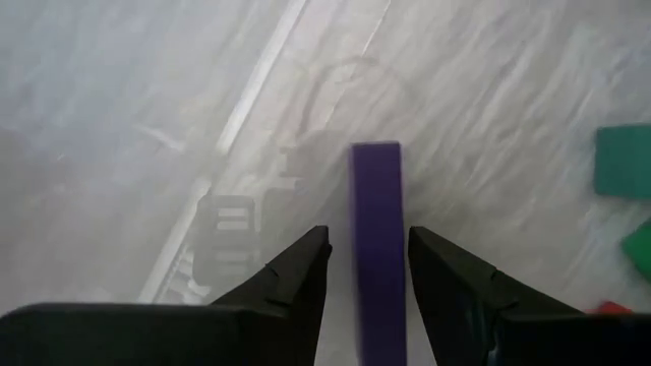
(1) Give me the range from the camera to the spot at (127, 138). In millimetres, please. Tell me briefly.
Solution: 117 millimetres from the camera.
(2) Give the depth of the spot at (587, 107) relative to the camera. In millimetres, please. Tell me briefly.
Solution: Maybe 119 millimetres.
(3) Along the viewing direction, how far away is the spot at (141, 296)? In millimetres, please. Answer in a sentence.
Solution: It's 122 millimetres away.
